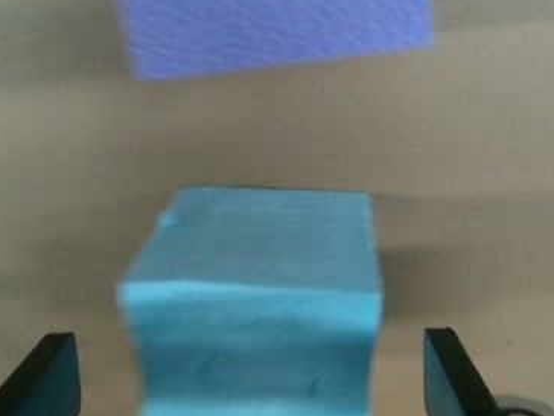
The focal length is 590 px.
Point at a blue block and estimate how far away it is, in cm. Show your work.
Pixel: (251, 293)
Endpoints: (131, 333), (373, 342)
Span in the image = sqrt((373 - 131)^2 + (342 - 333)^2) = 242 px
Real span: about 5.5 cm
Distance from the camera = focal length * real span / span in the image = 590 * 5.5 / 242 = 13.4 cm
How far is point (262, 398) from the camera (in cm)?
13.4
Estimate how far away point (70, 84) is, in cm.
17.5
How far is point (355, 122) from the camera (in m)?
0.172
